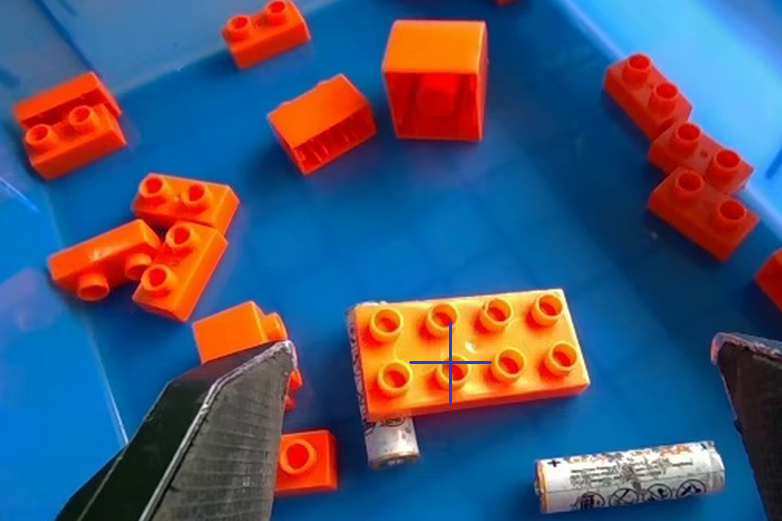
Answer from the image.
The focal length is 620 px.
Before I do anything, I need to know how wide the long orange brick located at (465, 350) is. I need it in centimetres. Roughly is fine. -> 3
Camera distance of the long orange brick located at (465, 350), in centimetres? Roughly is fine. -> 17
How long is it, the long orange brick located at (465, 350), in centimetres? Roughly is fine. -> 6
